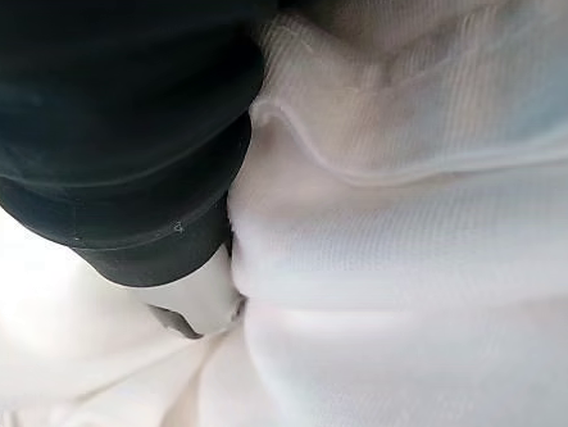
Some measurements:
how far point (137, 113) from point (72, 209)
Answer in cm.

1.9 cm

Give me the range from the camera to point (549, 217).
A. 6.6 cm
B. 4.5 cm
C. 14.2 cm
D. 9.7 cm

A. 6.6 cm

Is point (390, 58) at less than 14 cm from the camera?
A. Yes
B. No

A. Yes

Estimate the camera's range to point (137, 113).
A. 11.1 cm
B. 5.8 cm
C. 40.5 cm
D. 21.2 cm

B. 5.8 cm

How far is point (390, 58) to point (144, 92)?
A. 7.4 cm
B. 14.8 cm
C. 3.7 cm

C. 3.7 cm

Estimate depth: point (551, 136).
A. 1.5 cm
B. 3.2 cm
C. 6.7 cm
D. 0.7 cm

C. 6.7 cm

